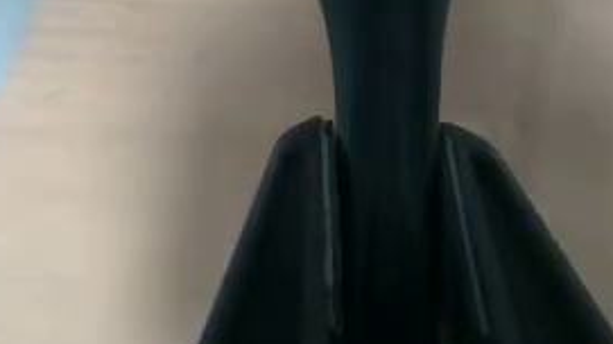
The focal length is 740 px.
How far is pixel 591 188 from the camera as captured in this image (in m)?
0.199

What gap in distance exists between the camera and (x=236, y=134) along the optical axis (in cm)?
20.0

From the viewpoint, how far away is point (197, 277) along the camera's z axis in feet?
0.655

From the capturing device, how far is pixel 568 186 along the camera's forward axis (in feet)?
0.654

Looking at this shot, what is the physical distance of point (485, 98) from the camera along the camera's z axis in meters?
0.206

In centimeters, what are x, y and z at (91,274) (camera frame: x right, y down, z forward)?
(-5.8, 2.8, 20.3)

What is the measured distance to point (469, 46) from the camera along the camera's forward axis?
0.682ft

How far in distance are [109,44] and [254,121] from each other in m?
0.046

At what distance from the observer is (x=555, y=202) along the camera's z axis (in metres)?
0.198

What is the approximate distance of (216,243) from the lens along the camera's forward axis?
200 millimetres

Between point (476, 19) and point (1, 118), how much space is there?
0.137 metres

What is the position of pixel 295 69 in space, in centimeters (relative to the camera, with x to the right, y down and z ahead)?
(-0.3, -2.8, 19.9)

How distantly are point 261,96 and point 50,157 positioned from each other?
0.062m

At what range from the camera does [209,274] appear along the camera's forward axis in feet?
0.655

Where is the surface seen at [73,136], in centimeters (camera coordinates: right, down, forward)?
(-6.5, -1.0, 20.7)
